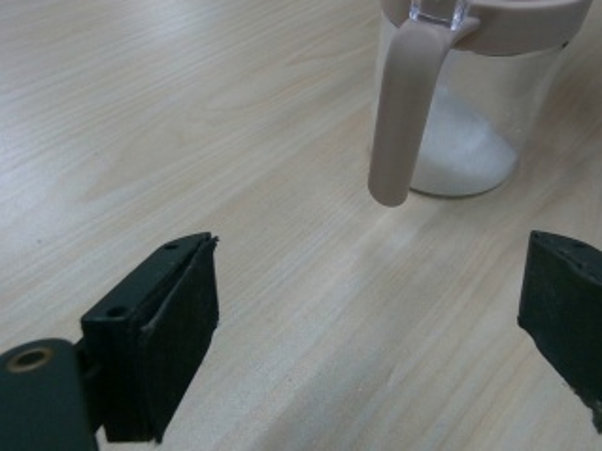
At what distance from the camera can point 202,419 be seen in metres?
0.139

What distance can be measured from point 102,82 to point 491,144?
0.795 ft

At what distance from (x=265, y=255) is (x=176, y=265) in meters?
0.100

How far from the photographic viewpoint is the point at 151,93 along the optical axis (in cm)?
26.7

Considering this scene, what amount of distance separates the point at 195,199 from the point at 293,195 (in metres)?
0.048

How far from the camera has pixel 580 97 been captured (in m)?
0.252

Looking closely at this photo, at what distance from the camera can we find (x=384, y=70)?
133mm

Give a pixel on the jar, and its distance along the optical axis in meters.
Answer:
[467, 119], 0.164 meters

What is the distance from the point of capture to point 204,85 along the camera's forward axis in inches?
10.67

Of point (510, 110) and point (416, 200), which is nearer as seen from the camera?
point (510, 110)

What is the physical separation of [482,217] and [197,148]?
0.154 m

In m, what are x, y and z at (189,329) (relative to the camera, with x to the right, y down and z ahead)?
(-0.022, 0.021, 0.083)

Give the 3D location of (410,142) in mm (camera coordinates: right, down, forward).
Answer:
(39, -29, 142)

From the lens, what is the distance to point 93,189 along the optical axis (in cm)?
21.2

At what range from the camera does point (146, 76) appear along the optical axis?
0.280 m

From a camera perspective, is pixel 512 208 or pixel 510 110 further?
pixel 512 208

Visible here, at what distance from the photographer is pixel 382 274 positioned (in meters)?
0.172

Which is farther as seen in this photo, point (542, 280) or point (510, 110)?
point (510, 110)
